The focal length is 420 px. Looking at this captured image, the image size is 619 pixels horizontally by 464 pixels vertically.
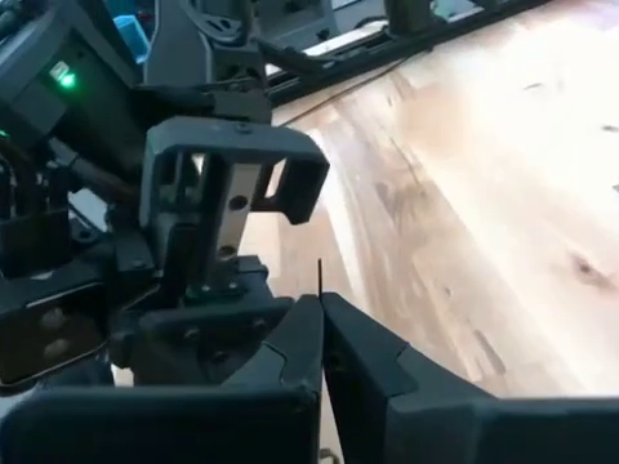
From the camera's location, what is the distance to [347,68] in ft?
1.762

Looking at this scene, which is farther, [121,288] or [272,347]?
[121,288]

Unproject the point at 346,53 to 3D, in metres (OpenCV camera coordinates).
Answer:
(0.048, -0.239, 0.562)

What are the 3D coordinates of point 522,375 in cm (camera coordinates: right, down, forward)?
(10.4, 7.0, 21.1)

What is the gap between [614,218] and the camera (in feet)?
0.861

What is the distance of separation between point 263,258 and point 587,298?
0.212 m

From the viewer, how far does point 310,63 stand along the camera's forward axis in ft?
1.746

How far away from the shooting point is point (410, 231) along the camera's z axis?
1.007ft

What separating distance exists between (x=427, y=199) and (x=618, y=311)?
14.1 centimetres

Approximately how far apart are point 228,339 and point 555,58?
1.425 feet

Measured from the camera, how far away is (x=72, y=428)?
0.108 ft

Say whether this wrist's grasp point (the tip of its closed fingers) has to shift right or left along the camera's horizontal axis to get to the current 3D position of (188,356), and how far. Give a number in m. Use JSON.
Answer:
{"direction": "left", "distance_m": 0.046}

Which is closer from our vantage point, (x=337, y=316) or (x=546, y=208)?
(x=337, y=316)

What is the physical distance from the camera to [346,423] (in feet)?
0.264

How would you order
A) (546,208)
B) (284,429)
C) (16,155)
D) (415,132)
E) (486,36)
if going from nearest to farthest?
(284,429)
(16,155)
(546,208)
(415,132)
(486,36)

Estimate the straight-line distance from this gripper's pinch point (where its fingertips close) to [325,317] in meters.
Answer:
0.022

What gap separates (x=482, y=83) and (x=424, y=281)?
26.2 centimetres

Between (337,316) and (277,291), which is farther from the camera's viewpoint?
(277,291)

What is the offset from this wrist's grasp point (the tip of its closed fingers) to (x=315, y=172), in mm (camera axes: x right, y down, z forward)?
(-1, -40, 42)

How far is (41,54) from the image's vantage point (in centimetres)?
14.1

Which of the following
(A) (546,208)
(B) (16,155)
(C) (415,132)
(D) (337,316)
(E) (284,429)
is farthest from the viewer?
(C) (415,132)

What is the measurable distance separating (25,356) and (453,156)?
32.7 centimetres

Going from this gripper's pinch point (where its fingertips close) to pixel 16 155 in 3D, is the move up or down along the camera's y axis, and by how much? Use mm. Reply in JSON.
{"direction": "up", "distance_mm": 44}

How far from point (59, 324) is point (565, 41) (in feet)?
1.675

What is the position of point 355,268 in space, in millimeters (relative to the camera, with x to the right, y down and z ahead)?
(31, 26, 296)

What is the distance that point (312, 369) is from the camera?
6.5 cm

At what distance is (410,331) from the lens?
247mm
